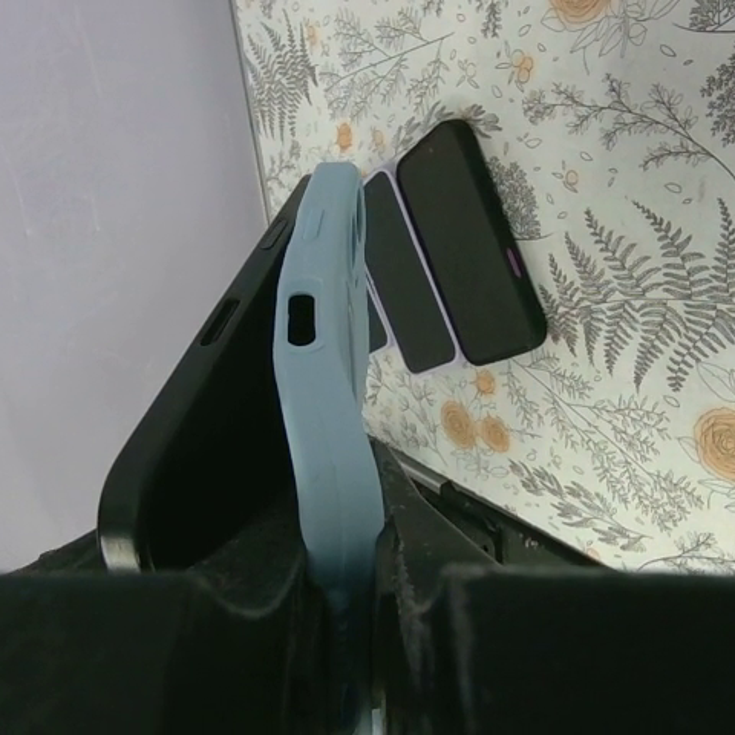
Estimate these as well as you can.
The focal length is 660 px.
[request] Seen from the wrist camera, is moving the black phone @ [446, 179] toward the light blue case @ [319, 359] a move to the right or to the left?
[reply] left
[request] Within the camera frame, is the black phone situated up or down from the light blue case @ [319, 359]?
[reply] up
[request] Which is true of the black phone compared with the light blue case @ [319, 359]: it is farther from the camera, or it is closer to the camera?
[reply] farther
